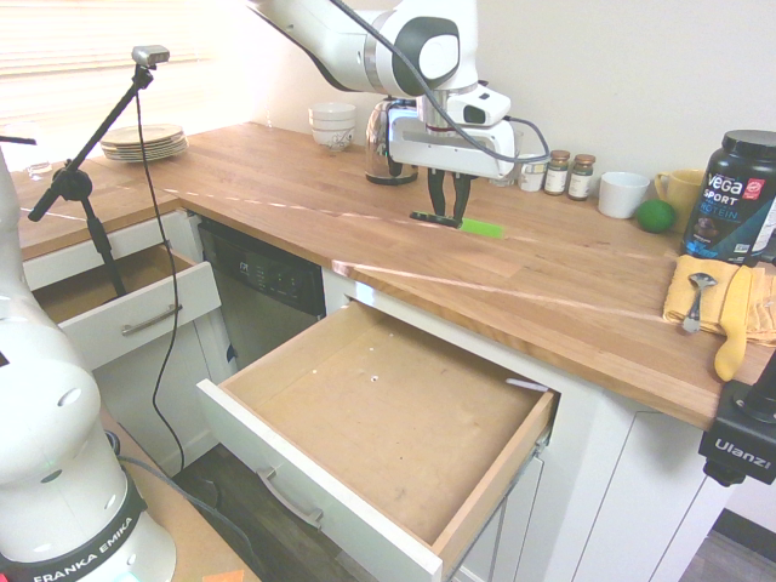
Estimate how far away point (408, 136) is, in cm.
72.8
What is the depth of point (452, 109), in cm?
63.6
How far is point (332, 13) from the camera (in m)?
0.582
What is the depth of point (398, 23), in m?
0.529
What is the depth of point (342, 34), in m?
0.580
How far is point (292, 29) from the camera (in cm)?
54.6
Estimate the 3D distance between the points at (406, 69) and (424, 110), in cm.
12.0
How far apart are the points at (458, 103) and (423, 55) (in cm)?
10.6
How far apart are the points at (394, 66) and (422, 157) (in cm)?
20.3
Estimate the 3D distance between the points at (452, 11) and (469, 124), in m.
0.137
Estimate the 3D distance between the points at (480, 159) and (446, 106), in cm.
9.0
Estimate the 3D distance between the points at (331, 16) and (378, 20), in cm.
7.1
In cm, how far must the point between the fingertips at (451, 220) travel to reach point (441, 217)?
1.8
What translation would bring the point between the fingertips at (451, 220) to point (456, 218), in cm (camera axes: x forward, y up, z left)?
-2.0, -0.1, -0.5
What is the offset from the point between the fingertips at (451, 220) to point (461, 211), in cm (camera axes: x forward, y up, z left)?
-2.7, 1.0, -1.2
